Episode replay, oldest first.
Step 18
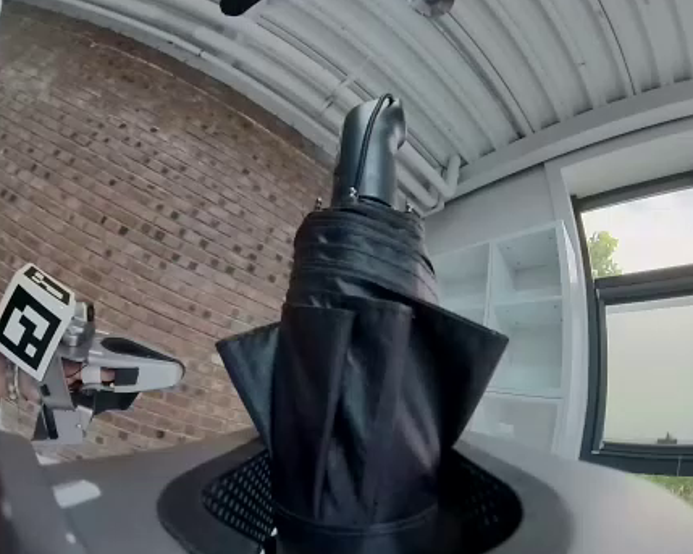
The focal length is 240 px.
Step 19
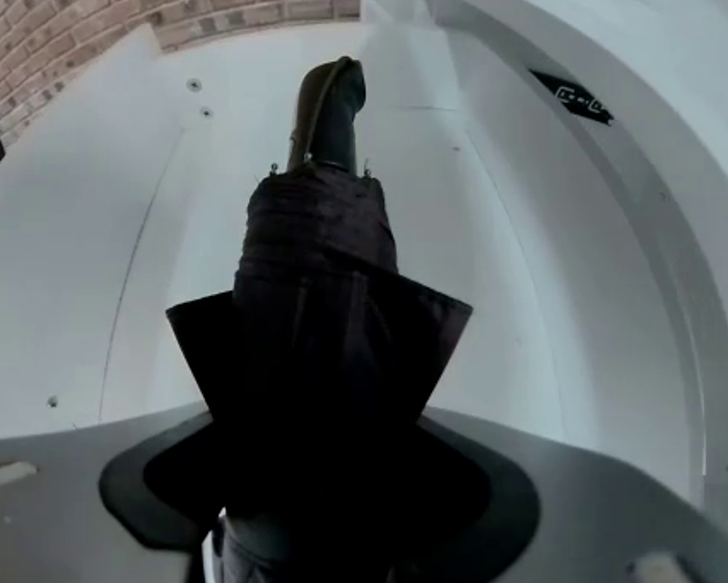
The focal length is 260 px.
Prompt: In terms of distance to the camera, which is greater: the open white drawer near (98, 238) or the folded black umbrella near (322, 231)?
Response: the open white drawer

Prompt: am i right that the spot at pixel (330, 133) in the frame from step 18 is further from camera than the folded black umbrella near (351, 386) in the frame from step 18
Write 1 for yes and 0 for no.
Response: 1

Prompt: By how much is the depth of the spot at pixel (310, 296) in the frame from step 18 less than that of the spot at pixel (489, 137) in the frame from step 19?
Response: 10.4 centimeters

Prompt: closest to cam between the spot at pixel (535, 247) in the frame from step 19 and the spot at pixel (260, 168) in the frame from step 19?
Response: the spot at pixel (535, 247) in the frame from step 19

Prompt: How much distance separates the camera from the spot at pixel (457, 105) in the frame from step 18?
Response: 132.2 centimeters

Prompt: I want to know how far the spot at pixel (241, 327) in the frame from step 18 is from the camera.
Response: 109.1 centimeters

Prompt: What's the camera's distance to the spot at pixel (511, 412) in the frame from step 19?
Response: 14.0 centimeters

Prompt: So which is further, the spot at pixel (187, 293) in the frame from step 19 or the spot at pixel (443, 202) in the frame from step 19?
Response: the spot at pixel (443, 202) in the frame from step 19

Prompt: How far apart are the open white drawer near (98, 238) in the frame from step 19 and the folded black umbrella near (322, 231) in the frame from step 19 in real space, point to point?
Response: 17.0 centimeters

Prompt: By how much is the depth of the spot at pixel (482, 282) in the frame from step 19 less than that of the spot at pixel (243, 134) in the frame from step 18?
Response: 110.2 centimeters

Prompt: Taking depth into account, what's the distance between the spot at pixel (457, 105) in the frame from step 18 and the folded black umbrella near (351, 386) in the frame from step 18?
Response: 182.2 centimeters

